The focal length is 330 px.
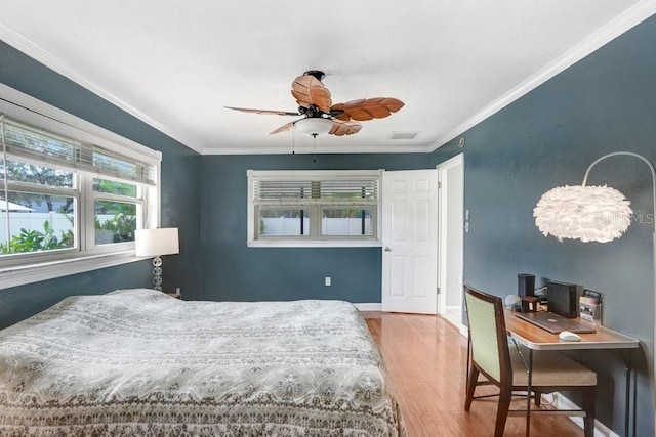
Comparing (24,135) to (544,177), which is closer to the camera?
(24,135)

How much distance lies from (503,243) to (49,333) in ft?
11.1

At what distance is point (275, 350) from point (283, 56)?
1863 millimetres

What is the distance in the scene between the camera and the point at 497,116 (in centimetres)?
322

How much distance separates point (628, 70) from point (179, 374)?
111 inches

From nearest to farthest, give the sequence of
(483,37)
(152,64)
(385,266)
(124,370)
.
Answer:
1. (124,370)
2. (483,37)
3. (152,64)
4. (385,266)

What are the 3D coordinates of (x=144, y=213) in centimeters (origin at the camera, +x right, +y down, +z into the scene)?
(-197, -5, 359)

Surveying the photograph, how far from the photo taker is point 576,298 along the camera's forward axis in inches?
86.7

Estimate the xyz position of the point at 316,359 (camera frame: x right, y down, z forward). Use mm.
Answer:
(-57, 680, 1610)

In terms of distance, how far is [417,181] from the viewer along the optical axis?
4.83 metres

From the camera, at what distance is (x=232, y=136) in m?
4.41

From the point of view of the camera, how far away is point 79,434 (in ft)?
4.36

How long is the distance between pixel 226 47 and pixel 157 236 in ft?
6.09

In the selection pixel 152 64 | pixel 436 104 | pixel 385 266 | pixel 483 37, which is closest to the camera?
pixel 483 37

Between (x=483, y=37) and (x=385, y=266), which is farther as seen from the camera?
(x=385, y=266)

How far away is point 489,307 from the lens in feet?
6.59

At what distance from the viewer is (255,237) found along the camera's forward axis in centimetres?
516

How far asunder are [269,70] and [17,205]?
1.87 m

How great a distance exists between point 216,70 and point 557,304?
2933 mm

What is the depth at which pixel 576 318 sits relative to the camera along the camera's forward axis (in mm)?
2176

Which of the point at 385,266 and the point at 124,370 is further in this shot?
the point at 385,266

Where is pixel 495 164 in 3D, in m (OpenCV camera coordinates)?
(1.63, -0.53, 3.27)

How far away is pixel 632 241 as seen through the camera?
186cm
